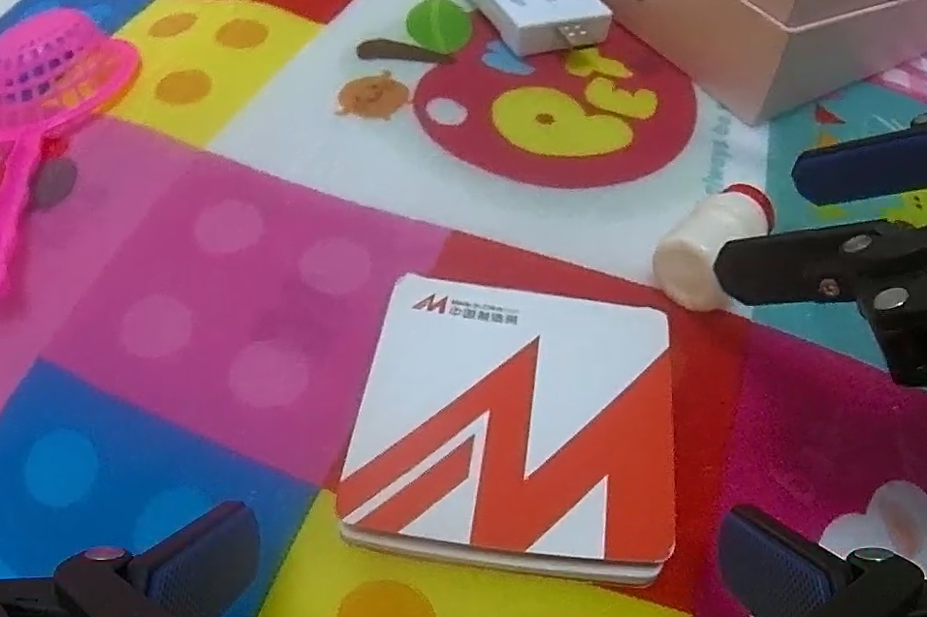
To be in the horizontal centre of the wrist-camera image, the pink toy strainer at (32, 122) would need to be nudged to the right.
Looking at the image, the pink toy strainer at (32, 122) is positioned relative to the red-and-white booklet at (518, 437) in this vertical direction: up.
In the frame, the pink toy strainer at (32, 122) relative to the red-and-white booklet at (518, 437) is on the left.
